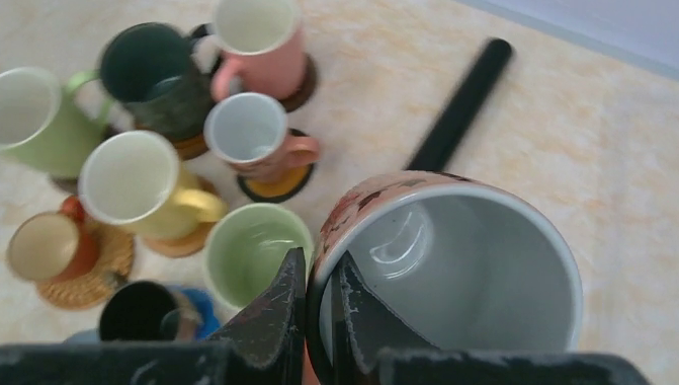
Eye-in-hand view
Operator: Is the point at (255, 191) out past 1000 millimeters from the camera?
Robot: no
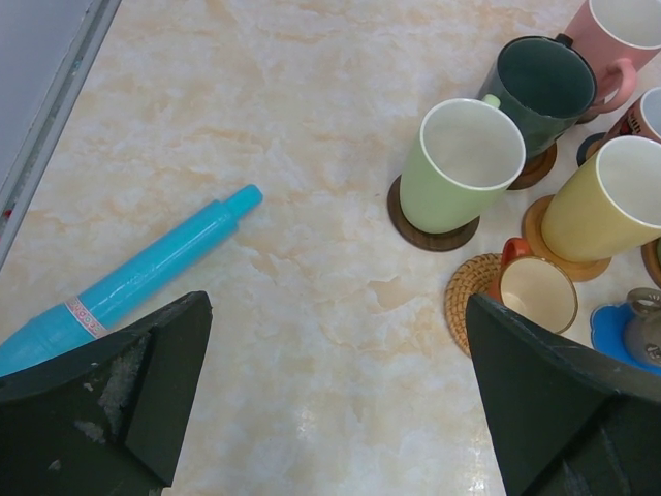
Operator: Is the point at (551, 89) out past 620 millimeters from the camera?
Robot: no
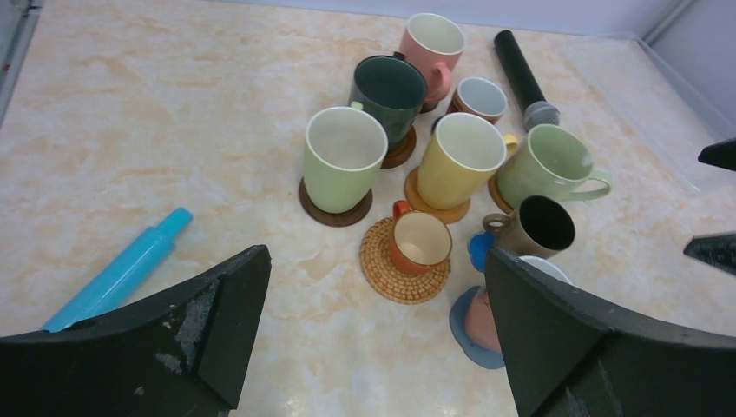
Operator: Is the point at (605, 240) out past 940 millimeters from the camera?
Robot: no
